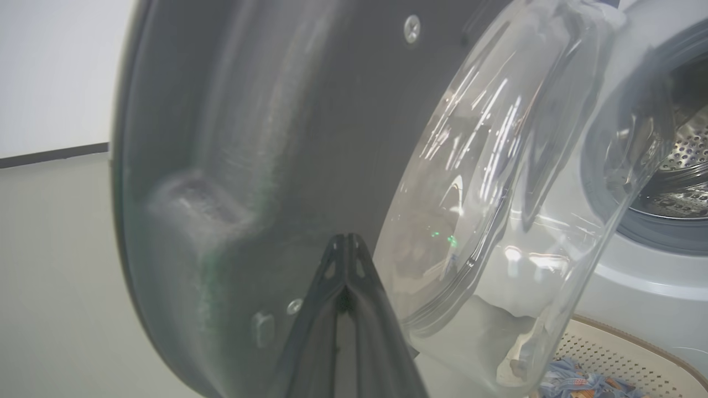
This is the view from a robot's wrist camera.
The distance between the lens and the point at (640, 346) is 423 millimetres.
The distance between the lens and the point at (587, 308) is 480 millimetres.
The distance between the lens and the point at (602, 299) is 455 millimetres.
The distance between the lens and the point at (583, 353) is 475 millimetres.
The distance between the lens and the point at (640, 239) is 387 millimetres.
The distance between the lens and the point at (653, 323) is 420 millimetres.
